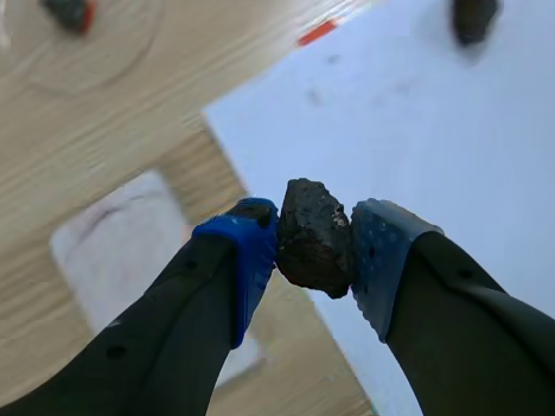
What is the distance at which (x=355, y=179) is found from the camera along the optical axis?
0.705 feet

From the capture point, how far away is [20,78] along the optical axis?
23.0cm

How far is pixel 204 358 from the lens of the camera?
0.098 metres

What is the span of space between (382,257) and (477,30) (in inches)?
5.76

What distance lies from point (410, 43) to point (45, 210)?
0.630ft

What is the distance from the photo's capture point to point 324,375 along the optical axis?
20.5cm

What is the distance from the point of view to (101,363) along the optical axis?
70 mm

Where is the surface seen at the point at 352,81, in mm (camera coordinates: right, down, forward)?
(35, -60, 222)

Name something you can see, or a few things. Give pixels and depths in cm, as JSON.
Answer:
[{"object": "white rectangular ceramic streak plate", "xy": [133, 248], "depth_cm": 20.4}]

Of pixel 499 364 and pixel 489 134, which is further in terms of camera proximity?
pixel 489 134

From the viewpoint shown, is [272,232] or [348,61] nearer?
[272,232]

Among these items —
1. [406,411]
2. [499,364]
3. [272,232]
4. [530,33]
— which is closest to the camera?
[499,364]

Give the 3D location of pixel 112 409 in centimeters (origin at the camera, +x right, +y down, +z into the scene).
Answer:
(-2.2, 2.7, 6.1)

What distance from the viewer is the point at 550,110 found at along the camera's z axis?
216 mm

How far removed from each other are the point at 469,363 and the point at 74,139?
20.3 cm

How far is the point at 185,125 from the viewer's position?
22.3 centimetres

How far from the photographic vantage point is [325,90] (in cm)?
22.1

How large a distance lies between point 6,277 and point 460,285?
8.20 inches
